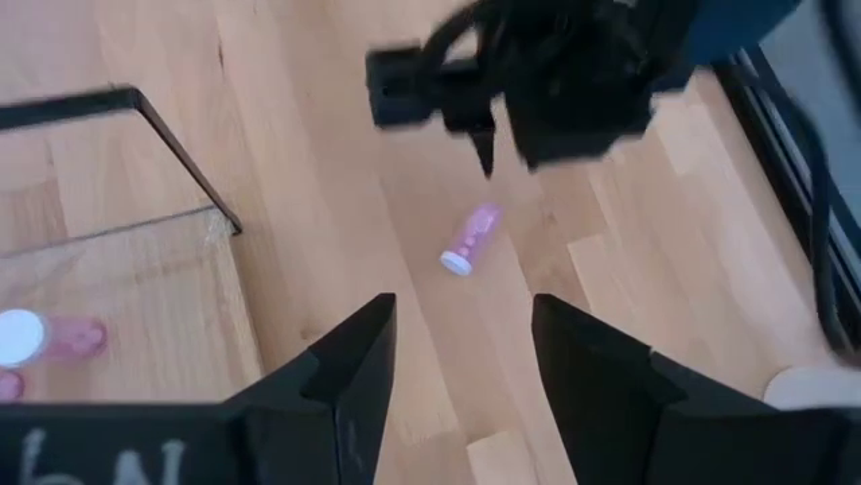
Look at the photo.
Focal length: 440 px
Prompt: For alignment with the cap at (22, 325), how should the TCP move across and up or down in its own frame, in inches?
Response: In the tool frame, pointing the fingers straight at the cap at (22, 325) calls for a shift of 8.4 in to the left and 2.3 in down.

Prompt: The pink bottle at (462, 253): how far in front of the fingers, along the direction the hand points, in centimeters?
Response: Around 23.6 cm to go.

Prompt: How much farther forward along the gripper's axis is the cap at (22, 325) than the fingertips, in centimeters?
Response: 9.1 cm forward.

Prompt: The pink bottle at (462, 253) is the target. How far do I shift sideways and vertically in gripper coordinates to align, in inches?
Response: You'd move 0.5 in to the right and 3.1 in down.

